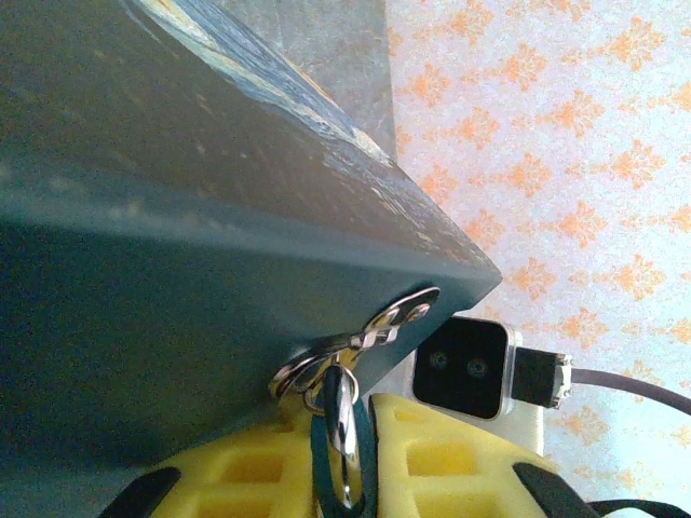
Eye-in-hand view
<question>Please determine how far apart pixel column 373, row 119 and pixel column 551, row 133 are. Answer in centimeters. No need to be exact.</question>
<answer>25 centimeters</answer>
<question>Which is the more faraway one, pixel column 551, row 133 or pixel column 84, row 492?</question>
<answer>pixel column 551, row 133</answer>
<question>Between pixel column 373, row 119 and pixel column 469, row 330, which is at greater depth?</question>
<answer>pixel column 373, row 119</answer>
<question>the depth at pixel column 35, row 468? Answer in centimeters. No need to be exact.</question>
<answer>5 centimeters</answer>
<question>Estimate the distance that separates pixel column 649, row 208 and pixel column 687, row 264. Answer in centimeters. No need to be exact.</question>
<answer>8 centimeters</answer>
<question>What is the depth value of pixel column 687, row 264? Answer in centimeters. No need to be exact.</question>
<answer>52 centimeters</answer>
